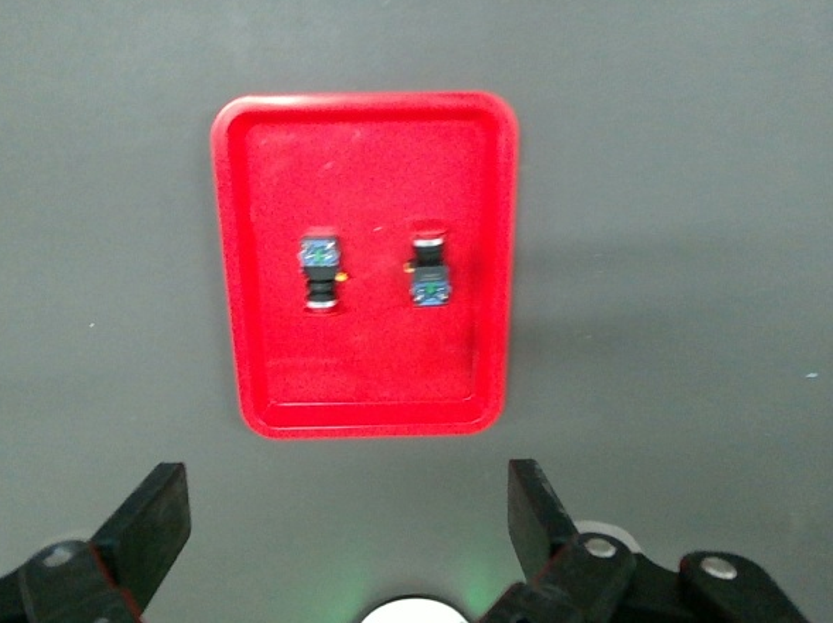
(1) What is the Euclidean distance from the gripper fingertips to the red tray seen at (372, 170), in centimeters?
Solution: About 38.8 cm straight-line.
